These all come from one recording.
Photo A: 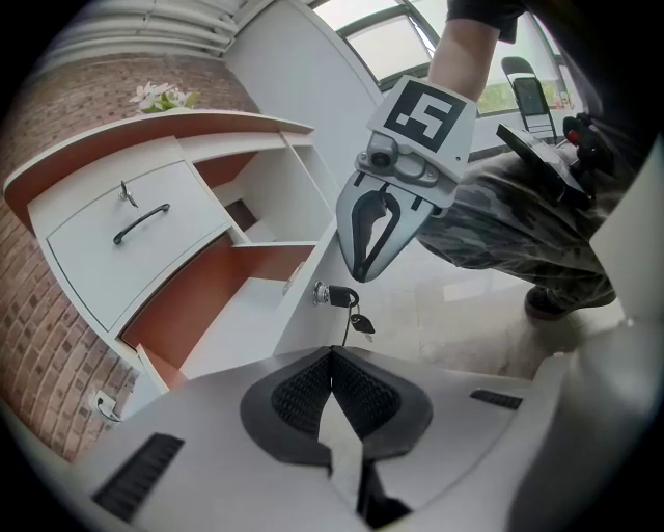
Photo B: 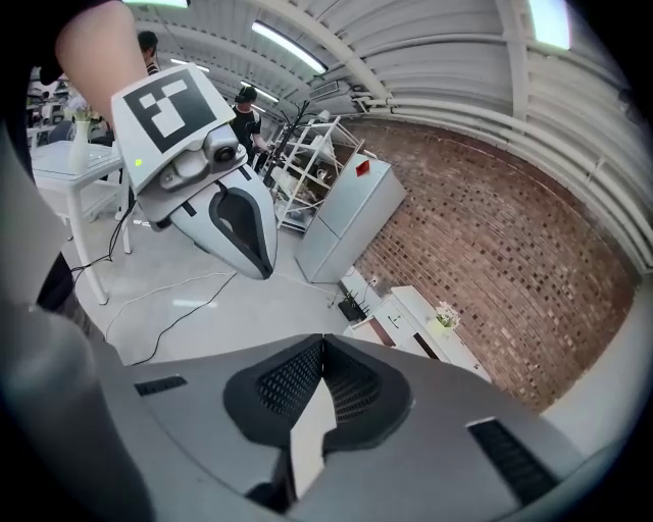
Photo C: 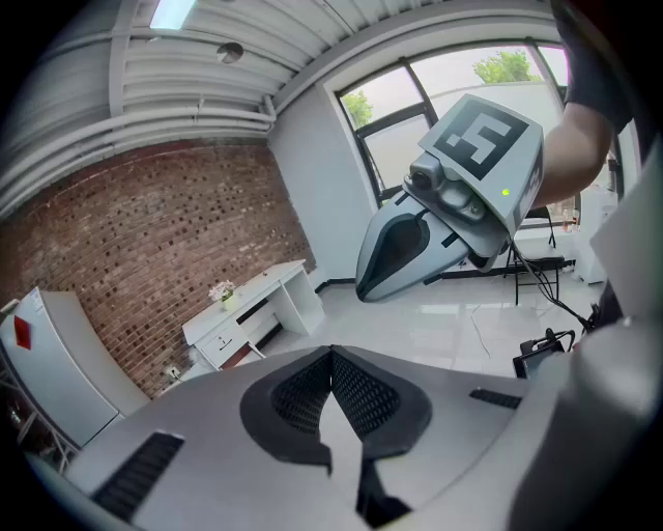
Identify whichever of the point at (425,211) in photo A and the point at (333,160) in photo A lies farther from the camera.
point at (333,160) in photo A
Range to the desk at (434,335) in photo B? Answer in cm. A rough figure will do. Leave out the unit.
82
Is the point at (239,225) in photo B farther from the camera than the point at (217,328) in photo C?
Nope
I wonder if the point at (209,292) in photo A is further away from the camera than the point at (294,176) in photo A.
Nope
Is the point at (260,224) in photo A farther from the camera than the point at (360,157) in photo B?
Nope
